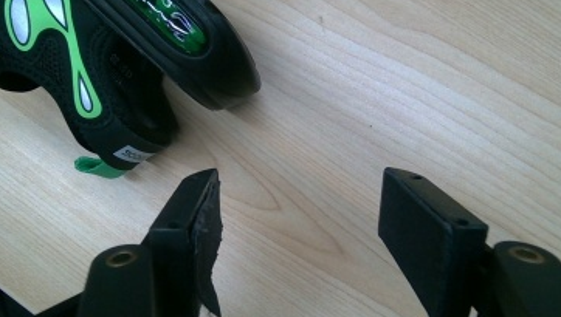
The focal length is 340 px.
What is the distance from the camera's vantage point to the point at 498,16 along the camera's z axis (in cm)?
19.1

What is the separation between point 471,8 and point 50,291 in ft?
0.91

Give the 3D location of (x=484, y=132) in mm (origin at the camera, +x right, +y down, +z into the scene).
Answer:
(108, -14, 182)

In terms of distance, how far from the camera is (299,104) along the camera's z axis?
18.5 centimetres

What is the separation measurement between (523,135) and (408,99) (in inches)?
2.47

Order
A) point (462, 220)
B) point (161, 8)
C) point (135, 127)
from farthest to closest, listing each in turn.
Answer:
point (135, 127) → point (161, 8) → point (462, 220)

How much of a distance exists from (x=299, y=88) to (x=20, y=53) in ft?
0.41

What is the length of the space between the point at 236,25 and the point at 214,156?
7.6 centimetres

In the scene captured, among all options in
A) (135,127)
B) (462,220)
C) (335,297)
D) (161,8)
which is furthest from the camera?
(335,297)

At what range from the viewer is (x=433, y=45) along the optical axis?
0.620 ft

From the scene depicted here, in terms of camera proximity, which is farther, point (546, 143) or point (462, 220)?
point (546, 143)

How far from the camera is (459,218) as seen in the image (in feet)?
0.24

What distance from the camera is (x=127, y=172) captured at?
182 mm

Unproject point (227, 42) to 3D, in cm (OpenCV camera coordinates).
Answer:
(-2.0, -4.3, 12.5)

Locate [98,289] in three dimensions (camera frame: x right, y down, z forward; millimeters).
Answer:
(-32, 23, 57)

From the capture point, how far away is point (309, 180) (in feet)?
0.59

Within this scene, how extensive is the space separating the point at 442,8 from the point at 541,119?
0.264 ft

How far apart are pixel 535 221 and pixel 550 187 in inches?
0.78

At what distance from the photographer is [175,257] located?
0.227ft

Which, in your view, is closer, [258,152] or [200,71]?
[200,71]

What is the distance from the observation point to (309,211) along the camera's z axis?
0.582 ft

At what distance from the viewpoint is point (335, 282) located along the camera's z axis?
0.17m

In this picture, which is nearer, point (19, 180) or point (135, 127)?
point (135, 127)
